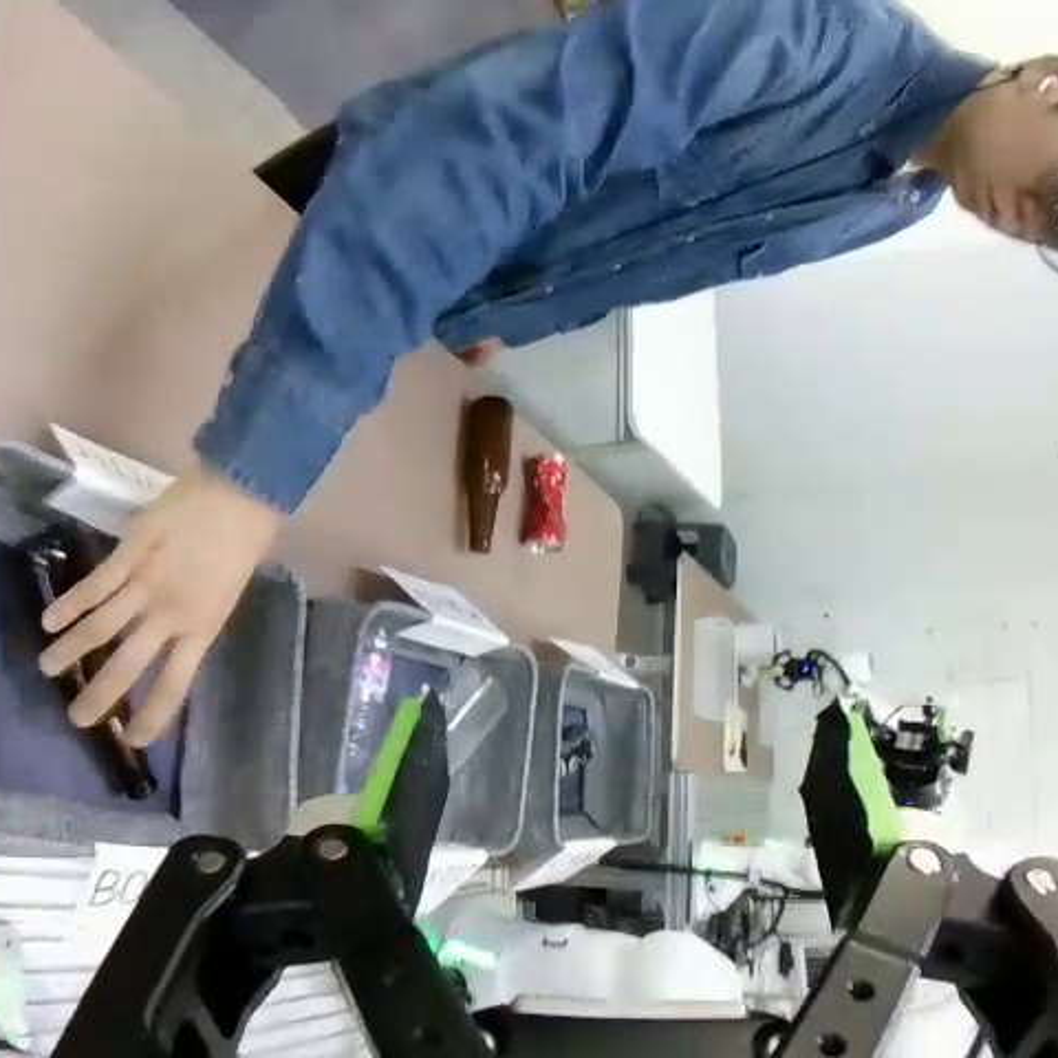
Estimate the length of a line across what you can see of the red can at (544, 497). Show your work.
Physical span ≈ 13.2 cm
Opposite edges: (542, 552), (546, 455)
Span in the image = √((546 − 542)² + (552 − 455)²) = 97 px
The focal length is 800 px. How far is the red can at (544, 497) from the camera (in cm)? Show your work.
Distance from the camera = focal length × physical span / span in the image = 800 × 13.2 / 97 = 108.9 cm
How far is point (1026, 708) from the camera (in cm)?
300.4
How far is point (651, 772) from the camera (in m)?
1.114
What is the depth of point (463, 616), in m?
0.781
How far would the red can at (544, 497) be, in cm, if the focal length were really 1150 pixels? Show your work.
Distance from the camera = focal length × physical span / span in the image = 1150 × 13.2 / 97 = 156.5 cm
